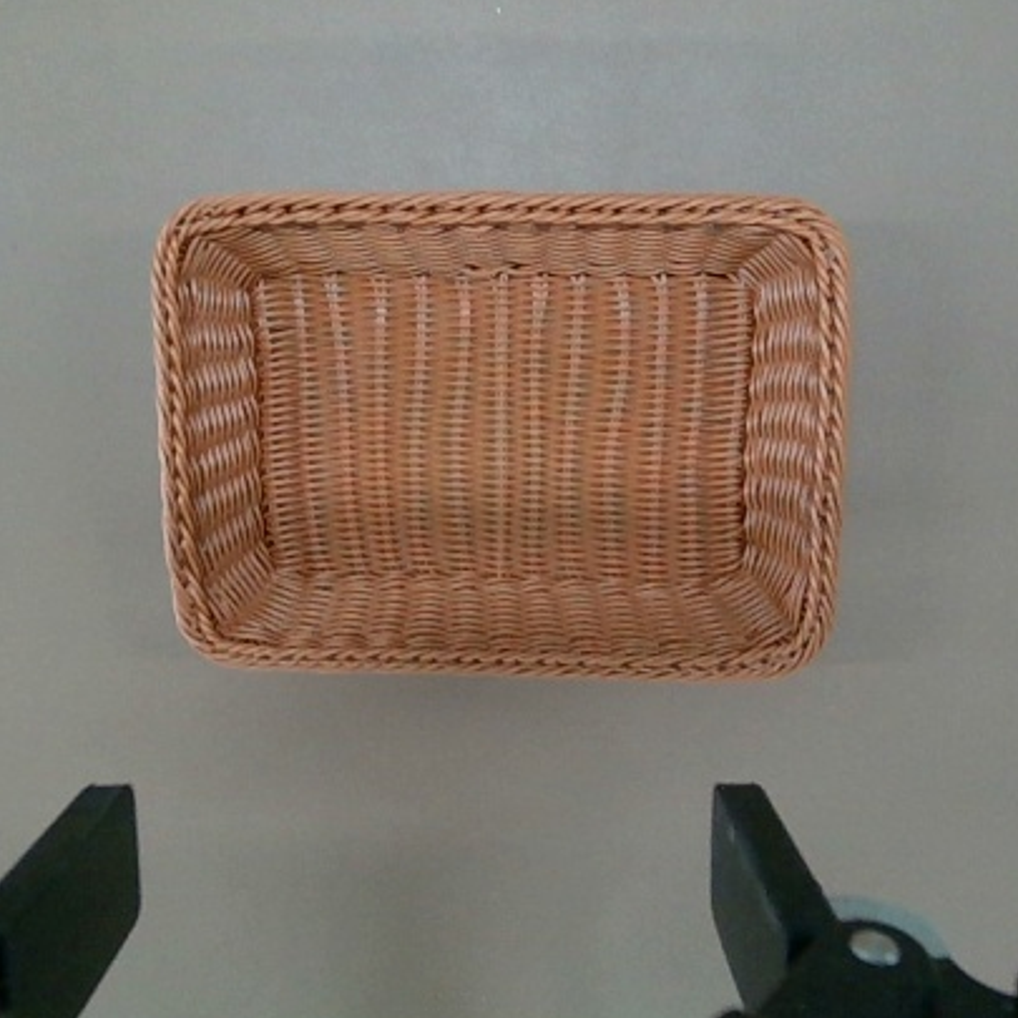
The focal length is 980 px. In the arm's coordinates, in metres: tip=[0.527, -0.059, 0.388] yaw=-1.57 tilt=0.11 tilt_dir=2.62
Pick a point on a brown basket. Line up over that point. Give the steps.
Brown basket: at (511, 433)
Going straight down, the gripper lands at: (508, 420)
Gap right in the image: about 0.002 m
Gap up in the image: about -0.008 m
Image right, in the arm's axes = (cos(yaw), sin(yaw)) = (cos(-1.57), sin(-1.57)) = (0.001, -1.000)
Image up, in the arm's axes = (-sin(yaw), cos(yaw)) = (1.000, 0.001)
Move = gap right * image right + gap up * image up = 0.002 * (0.001, -1.000) + (-0.008) * (1.000, 0.001) = (-0.008, -0.002) m
Target = tip + move = (0.527, -0.059) + (-0.008, -0.002) = (0.519, -0.061) m
Distance to move = sqrt((-0.008)^2 + (-0.002)^2) = 0.008 m
Lined up before the move (within 0.02 m)? 0.008 < 0.02, so yes
